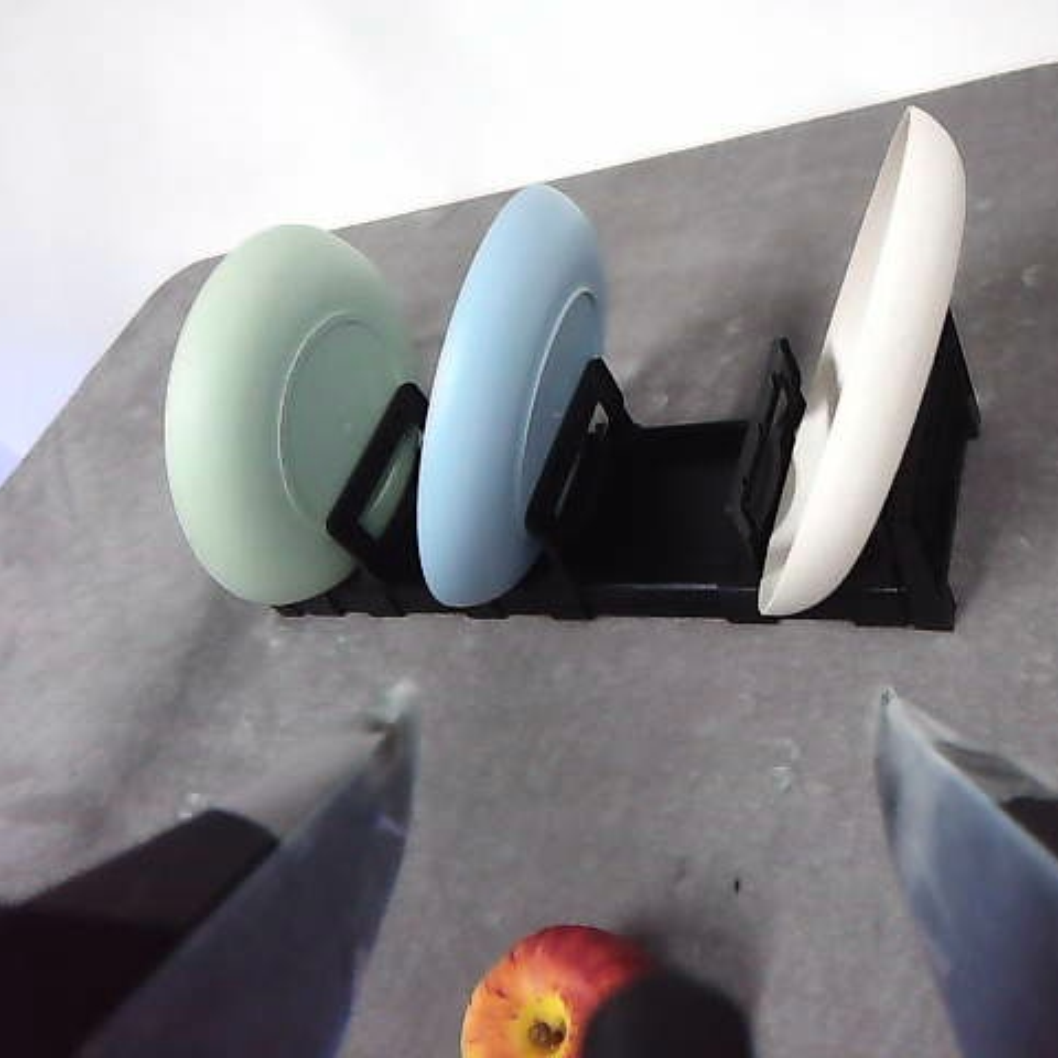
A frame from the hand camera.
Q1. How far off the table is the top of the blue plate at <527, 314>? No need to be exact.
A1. It reaches 18cm.

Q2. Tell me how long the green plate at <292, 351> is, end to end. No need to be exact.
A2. Looks like 19cm.

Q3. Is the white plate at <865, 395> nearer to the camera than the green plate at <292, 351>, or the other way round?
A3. The white plate is nearer.

